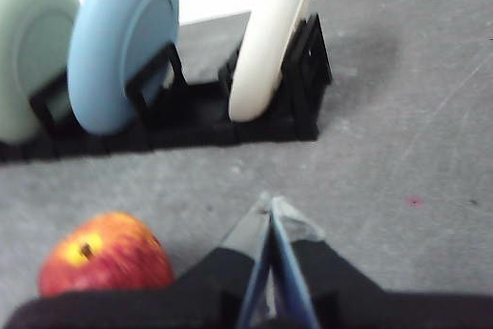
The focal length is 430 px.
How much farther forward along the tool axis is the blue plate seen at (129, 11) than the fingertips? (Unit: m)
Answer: 0.251
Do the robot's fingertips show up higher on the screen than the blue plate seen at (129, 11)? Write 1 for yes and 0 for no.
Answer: 0
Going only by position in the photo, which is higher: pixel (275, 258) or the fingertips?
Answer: the fingertips
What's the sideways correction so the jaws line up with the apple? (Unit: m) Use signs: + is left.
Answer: +0.087
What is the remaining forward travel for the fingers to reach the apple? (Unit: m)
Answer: 0.081
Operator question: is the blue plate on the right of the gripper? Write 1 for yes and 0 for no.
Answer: 0
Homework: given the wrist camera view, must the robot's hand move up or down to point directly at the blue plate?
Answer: up
